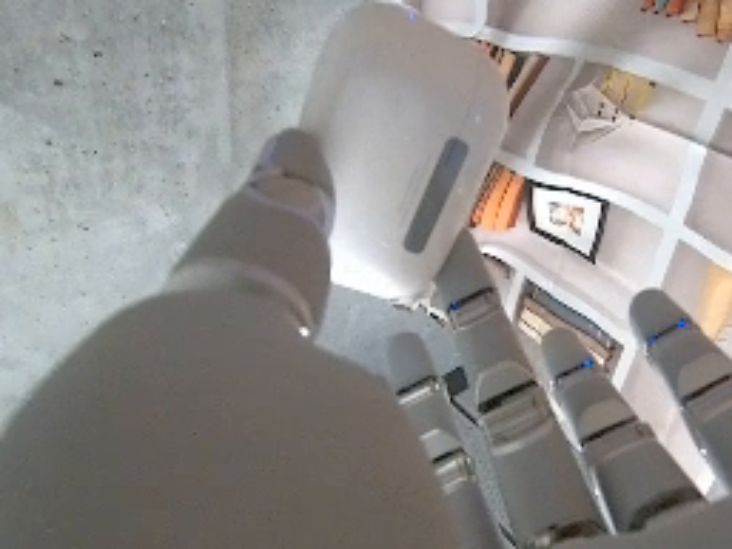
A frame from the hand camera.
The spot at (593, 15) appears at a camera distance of 714 mm.
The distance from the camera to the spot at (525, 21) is 789 mm.
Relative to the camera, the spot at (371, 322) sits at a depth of 1518 mm.
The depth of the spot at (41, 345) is 990 mm.
